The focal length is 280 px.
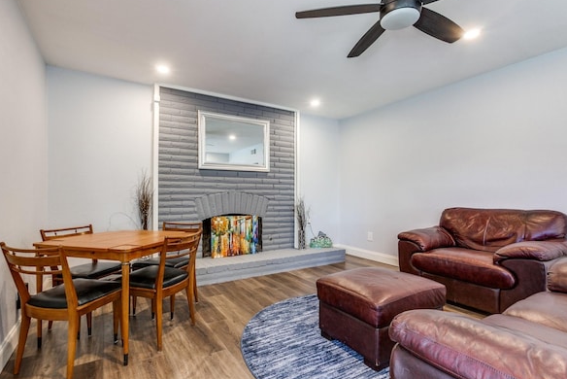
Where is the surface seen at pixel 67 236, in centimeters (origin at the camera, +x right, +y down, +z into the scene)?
(-181, 39, 228)

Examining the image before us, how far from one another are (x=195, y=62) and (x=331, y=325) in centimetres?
282

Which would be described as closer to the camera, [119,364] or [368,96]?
[119,364]

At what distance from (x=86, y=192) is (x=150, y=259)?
1.37 m

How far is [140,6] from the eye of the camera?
209 cm

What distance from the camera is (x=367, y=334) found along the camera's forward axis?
175 centimetres

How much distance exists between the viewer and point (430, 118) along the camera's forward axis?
3.89m

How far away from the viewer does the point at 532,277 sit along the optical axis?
7.33 ft

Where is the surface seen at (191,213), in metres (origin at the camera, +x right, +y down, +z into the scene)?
(-1.25, 0.32, 3.78)

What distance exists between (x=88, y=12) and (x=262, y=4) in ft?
4.46

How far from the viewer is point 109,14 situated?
7.13 ft

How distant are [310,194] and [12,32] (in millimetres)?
3992

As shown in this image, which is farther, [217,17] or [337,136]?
[337,136]

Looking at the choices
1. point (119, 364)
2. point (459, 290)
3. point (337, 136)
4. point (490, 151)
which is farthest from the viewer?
point (337, 136)

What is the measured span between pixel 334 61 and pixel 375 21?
71 cm

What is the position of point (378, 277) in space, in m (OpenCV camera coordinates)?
(0.68, 0.64, 2.06)

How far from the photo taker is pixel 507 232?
9.54 feet

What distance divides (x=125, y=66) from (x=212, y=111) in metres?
1.18

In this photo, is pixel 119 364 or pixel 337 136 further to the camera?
pixel 337 136

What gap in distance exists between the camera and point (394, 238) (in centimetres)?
429

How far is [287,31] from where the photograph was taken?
2432 millimetres

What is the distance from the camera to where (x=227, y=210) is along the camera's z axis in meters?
4.03

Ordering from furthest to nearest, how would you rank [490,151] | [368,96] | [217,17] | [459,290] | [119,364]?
[368,96]
[490,151]
[459,290]
[217,17]
[119,364]
